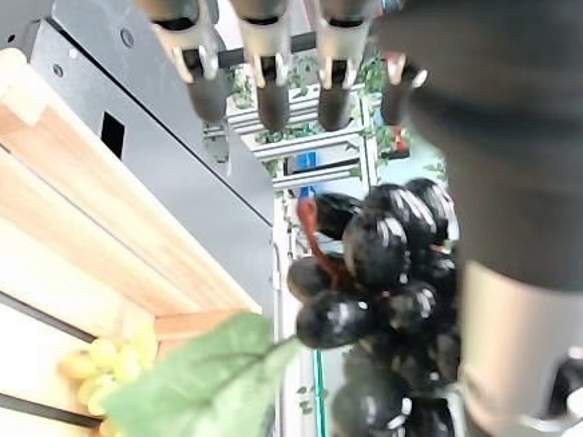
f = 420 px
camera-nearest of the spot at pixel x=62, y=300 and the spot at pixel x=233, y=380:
spot at pixel x=233, y=380
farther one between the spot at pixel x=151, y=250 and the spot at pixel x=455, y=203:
spot at pixel x=151, y=250
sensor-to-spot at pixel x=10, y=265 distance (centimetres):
32.4
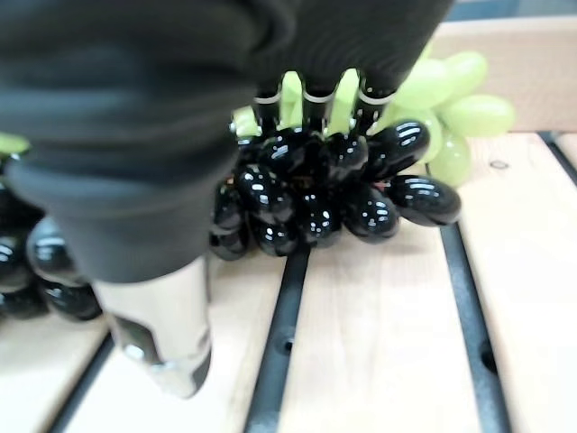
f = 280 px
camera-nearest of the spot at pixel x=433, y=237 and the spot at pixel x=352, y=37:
spot at pixel x=352, y=37
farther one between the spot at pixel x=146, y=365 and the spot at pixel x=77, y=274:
spot at pixel x=77, y=274
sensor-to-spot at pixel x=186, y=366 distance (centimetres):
7.5
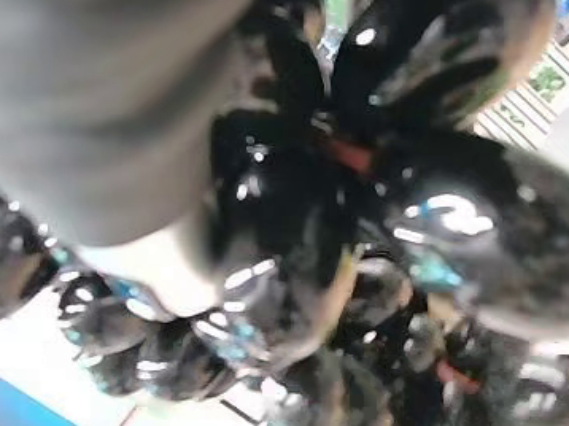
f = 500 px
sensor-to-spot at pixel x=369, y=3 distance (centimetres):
6.0
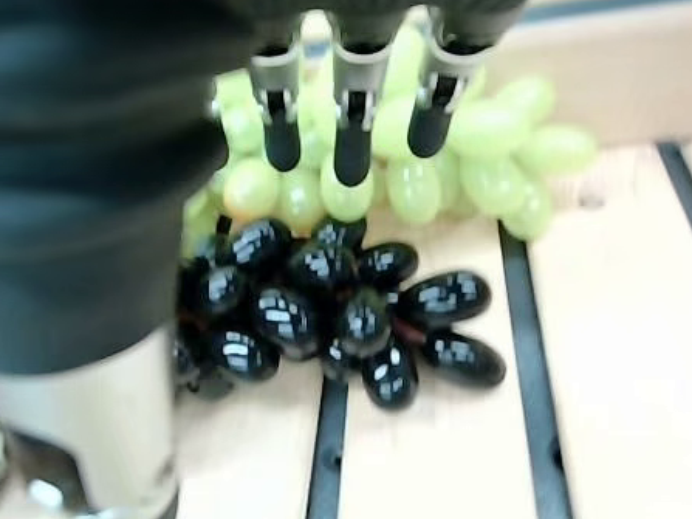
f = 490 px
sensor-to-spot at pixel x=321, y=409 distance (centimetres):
19.0
